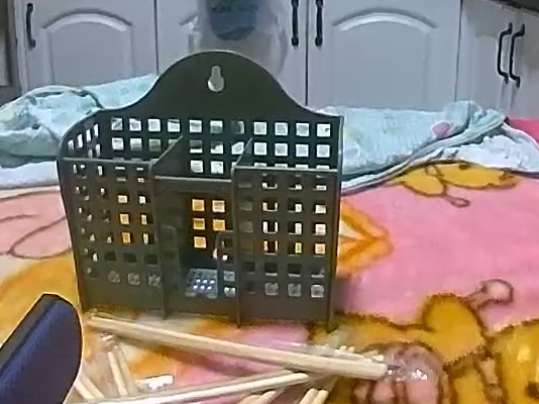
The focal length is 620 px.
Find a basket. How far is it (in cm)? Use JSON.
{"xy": [202, 196], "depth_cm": 36.2}
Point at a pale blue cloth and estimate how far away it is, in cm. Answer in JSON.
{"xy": [0, 150], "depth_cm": 62.0}
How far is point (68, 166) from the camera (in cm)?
35.8
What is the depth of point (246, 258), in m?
0.371
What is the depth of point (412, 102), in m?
1.690
